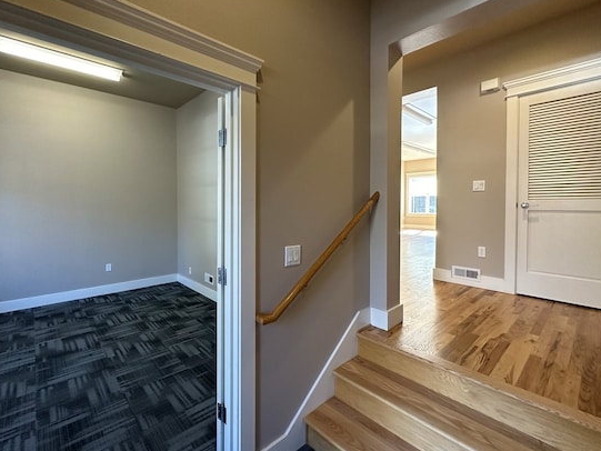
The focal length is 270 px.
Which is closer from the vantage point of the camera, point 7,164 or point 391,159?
point 391,159

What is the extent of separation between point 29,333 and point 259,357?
10.0 ft

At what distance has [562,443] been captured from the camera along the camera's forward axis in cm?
132

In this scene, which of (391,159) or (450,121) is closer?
(391,159)

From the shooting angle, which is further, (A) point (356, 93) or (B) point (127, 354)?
(B) point (127, 354)

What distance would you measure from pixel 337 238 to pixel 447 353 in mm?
1013

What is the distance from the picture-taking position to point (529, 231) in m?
2.96

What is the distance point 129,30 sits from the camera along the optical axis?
3.23ft

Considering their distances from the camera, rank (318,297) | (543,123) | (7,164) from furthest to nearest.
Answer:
(7,164) > (543,123) > (318,297)

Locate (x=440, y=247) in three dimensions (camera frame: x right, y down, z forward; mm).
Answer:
(1815, 264, 3593)

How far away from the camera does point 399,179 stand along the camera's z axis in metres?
2.14

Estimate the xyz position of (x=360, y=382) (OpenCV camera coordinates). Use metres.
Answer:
(0.39, 1.01, 1.85)

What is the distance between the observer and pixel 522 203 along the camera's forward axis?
2972 mm

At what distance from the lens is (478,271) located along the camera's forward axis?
332 centimetres

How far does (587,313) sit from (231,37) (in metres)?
3.64

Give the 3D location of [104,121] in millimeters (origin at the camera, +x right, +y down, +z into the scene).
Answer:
(-2946, -1581, 4020)

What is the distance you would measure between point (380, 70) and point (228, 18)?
1227mm

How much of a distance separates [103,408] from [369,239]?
2.25 m

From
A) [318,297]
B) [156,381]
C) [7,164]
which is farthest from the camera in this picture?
[7,164]

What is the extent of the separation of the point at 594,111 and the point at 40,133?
6309mm

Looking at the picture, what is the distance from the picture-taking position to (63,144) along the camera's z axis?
3.73 meters

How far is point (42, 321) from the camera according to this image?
3.26m

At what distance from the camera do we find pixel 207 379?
2325 mm
